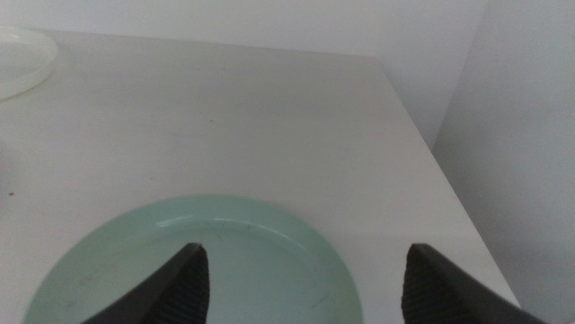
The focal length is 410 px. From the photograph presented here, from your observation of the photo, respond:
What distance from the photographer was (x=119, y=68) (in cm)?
50.3

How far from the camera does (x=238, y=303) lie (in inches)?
9.79

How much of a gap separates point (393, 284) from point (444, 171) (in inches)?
18.42

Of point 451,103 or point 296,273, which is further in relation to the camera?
point 451,103

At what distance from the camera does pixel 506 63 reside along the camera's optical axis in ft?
1.788

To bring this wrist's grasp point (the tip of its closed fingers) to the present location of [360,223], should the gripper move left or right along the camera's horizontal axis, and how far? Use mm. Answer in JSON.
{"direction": "right", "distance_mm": 52}

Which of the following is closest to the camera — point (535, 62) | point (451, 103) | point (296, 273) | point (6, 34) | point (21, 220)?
point (296, 273)

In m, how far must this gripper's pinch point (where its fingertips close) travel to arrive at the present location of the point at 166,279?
0.044

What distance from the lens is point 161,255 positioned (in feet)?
0.893

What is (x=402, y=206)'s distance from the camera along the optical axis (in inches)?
13.71

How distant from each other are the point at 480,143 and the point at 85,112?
51.6 centimetres

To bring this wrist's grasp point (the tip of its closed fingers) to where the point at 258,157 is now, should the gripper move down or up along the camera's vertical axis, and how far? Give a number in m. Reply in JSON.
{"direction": "up", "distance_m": 0.035}

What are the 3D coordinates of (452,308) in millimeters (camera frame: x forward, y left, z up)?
(88, -36, -32)

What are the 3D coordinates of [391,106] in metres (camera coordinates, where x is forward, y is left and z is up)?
(0.507, -0.129, 0.068)

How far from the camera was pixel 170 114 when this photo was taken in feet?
1.416

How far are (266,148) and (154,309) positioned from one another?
1.058 feet

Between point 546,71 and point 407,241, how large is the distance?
306 millimetres

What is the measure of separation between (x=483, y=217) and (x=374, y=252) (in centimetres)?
34.1

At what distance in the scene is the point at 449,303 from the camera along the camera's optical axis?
0.293ft

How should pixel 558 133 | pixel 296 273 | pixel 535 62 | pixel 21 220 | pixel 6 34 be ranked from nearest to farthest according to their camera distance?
pixel 296 273
pixel 21 220
pixel 558 133
pixel 535 62
pixel 6 34

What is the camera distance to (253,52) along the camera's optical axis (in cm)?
59.2

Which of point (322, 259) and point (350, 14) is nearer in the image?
point (322, 259)

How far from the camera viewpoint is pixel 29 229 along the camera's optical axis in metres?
0.287

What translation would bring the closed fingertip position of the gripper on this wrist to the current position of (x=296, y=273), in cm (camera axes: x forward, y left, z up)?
(15.3, 0.1, -4.3)

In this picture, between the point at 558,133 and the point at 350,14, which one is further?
the point at 350,14

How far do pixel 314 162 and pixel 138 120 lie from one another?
18.4cm

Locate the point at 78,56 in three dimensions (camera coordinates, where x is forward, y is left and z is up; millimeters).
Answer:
(515, 264, 132)
